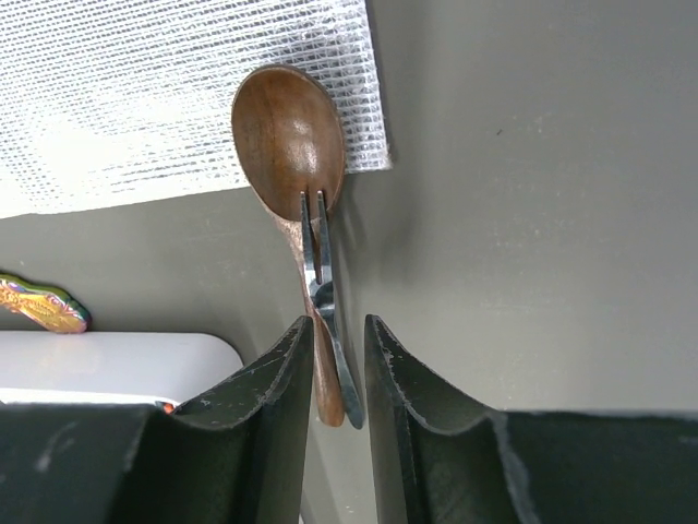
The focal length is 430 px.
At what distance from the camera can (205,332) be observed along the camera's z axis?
0.629 ft

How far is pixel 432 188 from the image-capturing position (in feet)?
0.455

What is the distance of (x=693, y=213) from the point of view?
130mm

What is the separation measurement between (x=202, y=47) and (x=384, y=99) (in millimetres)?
56

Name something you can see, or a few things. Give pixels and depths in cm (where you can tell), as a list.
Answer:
- mesh sheet [165,98]
- brown wooden spoon [286,135]: 12.7 cm
- dark fork [324,288]: 14.1 cm

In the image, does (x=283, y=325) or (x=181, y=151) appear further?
(x=283, y=325)

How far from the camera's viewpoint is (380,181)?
0.140 meters

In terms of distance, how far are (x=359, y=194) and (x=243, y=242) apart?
49mm

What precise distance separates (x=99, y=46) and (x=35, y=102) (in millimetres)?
34

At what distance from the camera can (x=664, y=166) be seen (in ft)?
0.406

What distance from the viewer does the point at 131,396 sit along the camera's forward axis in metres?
0.165

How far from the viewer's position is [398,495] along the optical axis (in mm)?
65

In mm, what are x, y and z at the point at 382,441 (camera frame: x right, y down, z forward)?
(7, 36, 88)

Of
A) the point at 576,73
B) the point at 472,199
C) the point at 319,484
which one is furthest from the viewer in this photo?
the point at 319,484

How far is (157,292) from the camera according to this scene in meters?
0.183

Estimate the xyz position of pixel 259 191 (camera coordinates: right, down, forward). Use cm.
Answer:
(-2.8, -2.3, 13.2)

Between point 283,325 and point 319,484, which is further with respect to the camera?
point 319,484

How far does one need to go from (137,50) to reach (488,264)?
13.3cm
